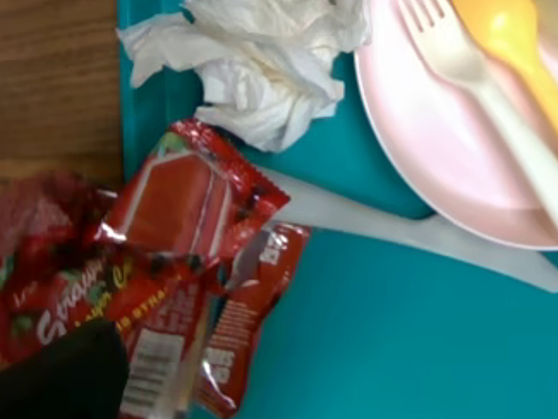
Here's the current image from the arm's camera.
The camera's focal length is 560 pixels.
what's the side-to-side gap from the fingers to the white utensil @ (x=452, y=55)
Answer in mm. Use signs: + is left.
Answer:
-48
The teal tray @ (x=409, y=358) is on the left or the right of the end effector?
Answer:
right
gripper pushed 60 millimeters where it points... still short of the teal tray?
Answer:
Yes.
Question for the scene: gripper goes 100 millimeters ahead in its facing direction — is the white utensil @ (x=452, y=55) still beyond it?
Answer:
Yes.
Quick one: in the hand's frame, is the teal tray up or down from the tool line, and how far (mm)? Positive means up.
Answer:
-133
